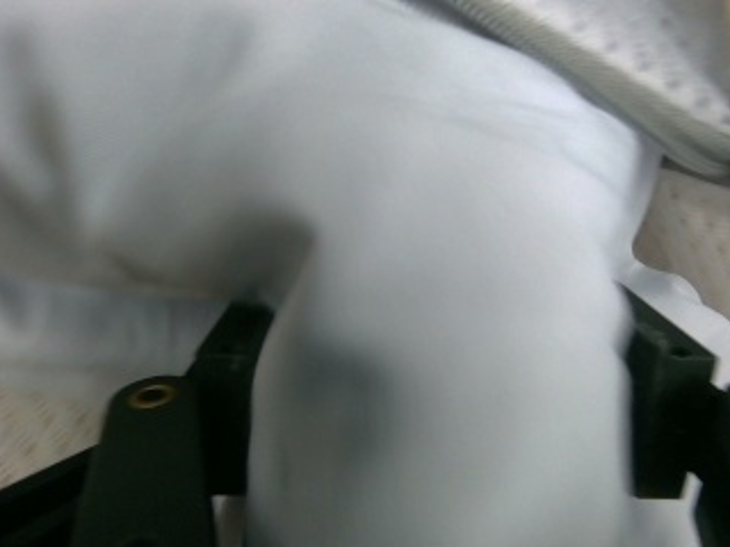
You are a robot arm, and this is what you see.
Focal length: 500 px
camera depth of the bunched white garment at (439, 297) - 3.1 inches.
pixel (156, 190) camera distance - 3.8 inches.
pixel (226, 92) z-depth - 3.7 inches.
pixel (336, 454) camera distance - 2.9 inches.
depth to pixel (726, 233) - 6.4 inches.
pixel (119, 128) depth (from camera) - 3.9 inches.
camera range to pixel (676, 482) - 3.0 inches.
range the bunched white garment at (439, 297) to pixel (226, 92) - 2.2 inches.
